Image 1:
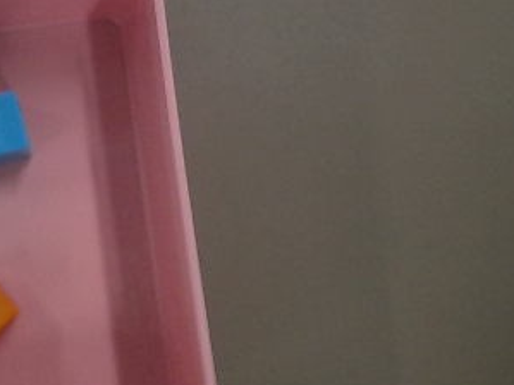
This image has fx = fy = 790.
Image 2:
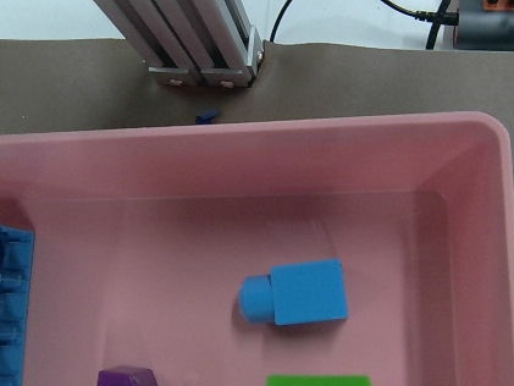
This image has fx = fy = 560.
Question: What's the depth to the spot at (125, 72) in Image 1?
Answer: ~0.446 m

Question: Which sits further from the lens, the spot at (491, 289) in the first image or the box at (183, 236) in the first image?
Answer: the spot at (491, 289) in the first image

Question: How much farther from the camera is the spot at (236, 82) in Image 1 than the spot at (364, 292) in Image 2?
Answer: 0.139 m

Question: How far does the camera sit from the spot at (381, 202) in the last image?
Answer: ~0.332 m

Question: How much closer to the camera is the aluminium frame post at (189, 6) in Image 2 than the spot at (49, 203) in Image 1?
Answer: 0.150 m

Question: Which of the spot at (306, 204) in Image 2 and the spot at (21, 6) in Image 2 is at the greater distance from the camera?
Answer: the spot at (21, 6) in Image 2

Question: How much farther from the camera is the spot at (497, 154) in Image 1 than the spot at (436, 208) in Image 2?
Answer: 0.166 m

